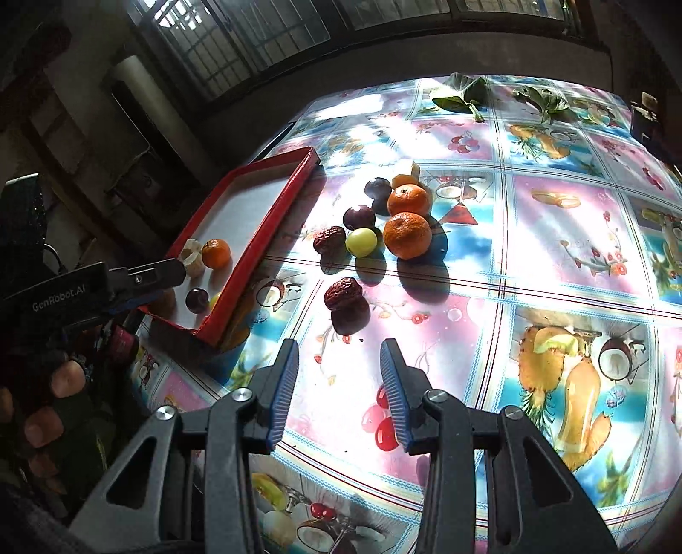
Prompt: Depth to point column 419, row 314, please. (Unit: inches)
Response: 6.8in from the camera.

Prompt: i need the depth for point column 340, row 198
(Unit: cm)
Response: Close to 28.5cm.

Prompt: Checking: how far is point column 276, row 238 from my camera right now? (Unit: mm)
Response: 291mm from the camera.

